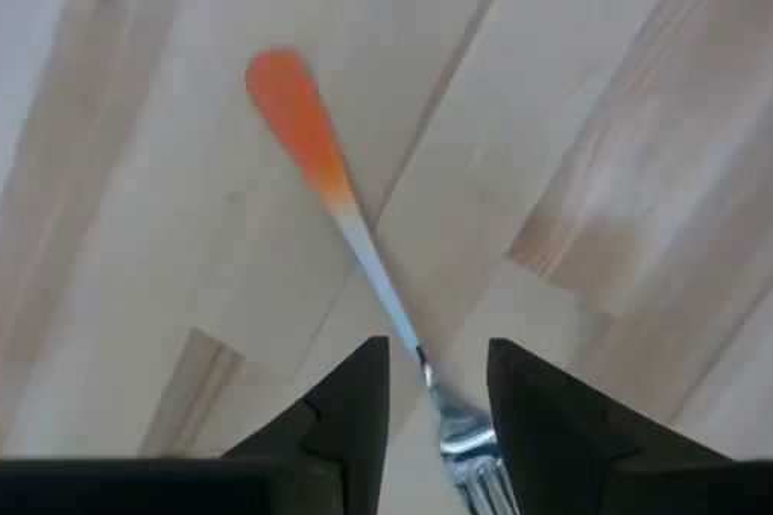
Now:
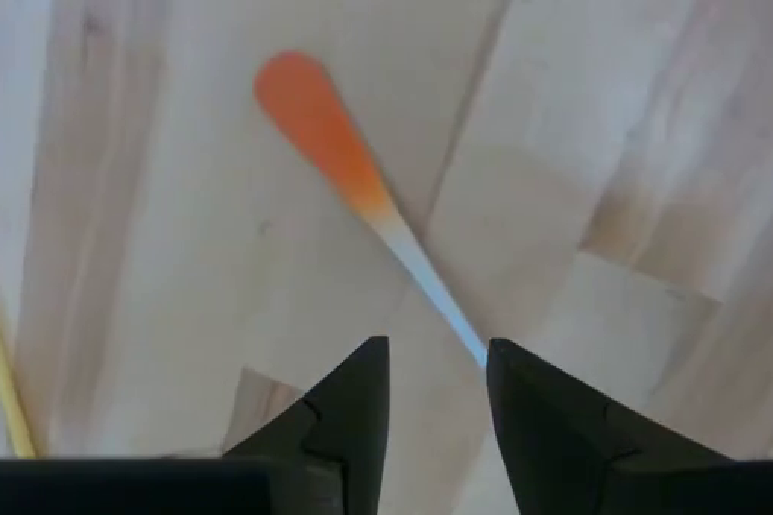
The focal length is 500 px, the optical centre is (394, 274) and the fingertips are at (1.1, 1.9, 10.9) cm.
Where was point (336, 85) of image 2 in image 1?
[316, 83]
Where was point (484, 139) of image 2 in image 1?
[438, 150]
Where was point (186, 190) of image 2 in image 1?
[166, 159]
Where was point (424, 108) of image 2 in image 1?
[390, 115]
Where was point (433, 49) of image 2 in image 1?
[405, 64]
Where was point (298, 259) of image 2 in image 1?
[259, 234]
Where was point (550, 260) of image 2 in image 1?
[479, 264]
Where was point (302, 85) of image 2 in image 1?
[288, 78]
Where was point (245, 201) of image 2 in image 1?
[219, 176]
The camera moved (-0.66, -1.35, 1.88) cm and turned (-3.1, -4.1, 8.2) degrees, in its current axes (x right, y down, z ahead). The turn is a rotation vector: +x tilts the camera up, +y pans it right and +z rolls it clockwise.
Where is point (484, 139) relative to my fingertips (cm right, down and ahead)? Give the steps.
Same point in image 1: (438, 150)
Lens distortion: small
With the camera's turn undone = (438, 150) rotated by (3.1, 4.1, -8.2) degrees = (455, 112)
Parallax in x = 455 − 484 = -29 px
Pixels from centre = 455 − 394 = 61 px
Depth = (focal length × move right − pixels from centre × move ahead) ÷ parallax = (500 × (-0.66) − 61 × 1.88) ÷ (-29) = (-330 − 114.68) ÷ (-29) = -444.68 ÷ (-29) = 15.3 cm
Right of the camera = (x − centre x) × depth ÷ focal length = (484 − 394) × 15.3 ÷ 500 = 2.8 cm
Down from the camera = (y − centre y) × depth ÷ focal length = (139 − 274) × 15.3 ÷ 500 = -4.1 cm
Offset = (right, down, depth) − fingertips = (2.8, -4.1, 15.3) − (1.1, 1.9, 10.9) = (1.7, -6.0, 4.4) cm
Between the fingers? no
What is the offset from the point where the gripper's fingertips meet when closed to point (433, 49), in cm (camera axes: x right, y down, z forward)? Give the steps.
Same point in image 1: (405, 64)
Lens distortion: small
With the camera's turn undone = (405, 64) rotated by (3.1, 4.1, -8.2) degrees = (409, 29)
Parallax in x = 409 − 433 = -24 px
Pixels from centre = 409 − 394 = 15 px
Depth = (focal length × move right − pixels from centre × move ahead) ÷ parallax = (500 × (-0.66) − 15 × 1.88) ÷ (-24) = (-330 − 28.2) ÷ (-24) = -358.2 ÷ (-24) = 14.9 cm
Right of the camera = (x − centre x) × depth ÷ focal length = (433 − 394) × 14.9 ÷ 500 = 1.2 cm
Down from the camera = (y − centre y) × depth ÷ focal length = (49 − 274) × 14.9 ÷ 500 = -6.7 cm
Offset = (right, down, depth) − fingertips = (1.2, -6.7, 14.9) − (1.1, 1.9, 10.9) = (0.1, -8.6, 4.0) cm
Between the fingers? no
